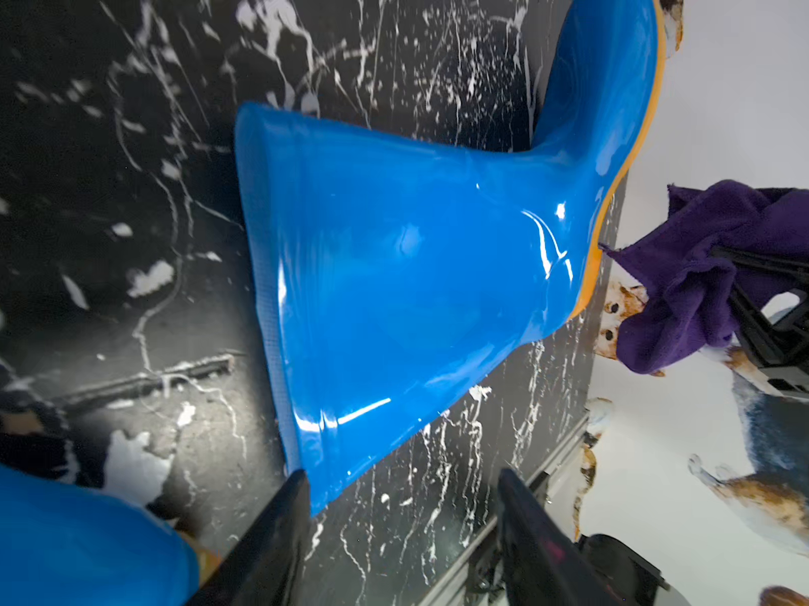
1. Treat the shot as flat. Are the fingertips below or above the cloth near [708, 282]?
In the shot, the fingertips are below the cloth near [708, 282].
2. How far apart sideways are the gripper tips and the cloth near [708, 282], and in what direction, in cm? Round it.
About 21 cm to the right.
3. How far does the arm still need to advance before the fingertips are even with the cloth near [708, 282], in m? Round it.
It's 0.15 m.
